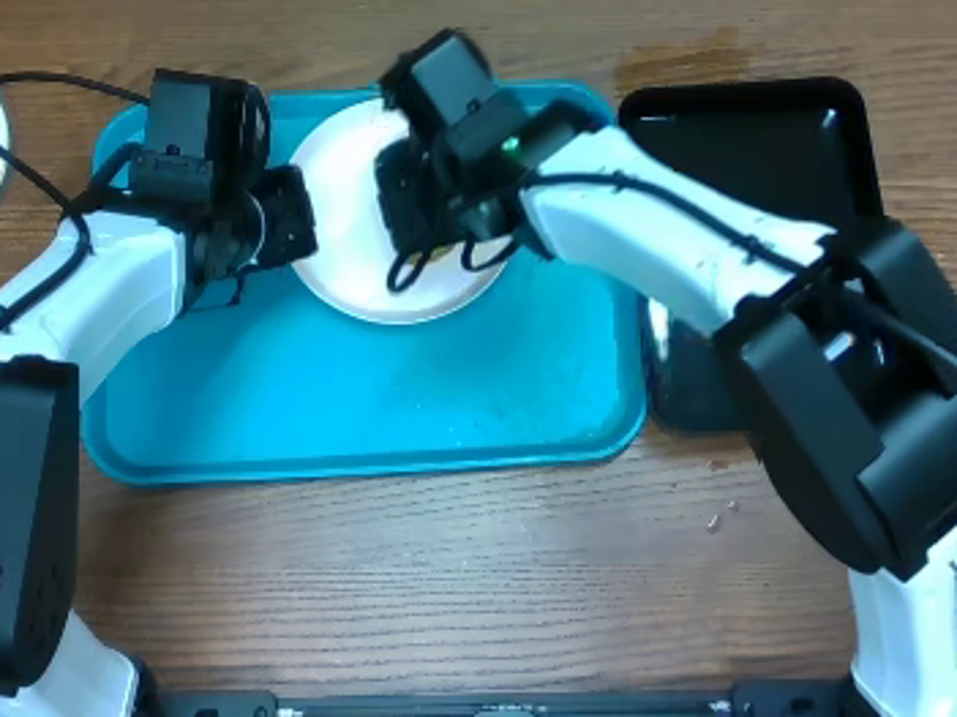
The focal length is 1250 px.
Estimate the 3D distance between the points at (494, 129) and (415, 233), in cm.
13.3
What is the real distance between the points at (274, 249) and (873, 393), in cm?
43.3
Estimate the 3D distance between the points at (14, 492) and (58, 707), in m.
0.187
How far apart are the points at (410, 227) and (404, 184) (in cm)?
3.0
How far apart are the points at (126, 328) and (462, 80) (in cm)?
24.9
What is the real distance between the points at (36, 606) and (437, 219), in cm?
41.9
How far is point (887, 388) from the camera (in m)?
0.523
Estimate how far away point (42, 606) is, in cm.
47.8
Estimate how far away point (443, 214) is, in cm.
81.5
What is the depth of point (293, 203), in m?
0.839
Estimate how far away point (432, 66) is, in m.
0.724
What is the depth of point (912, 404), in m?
0.512
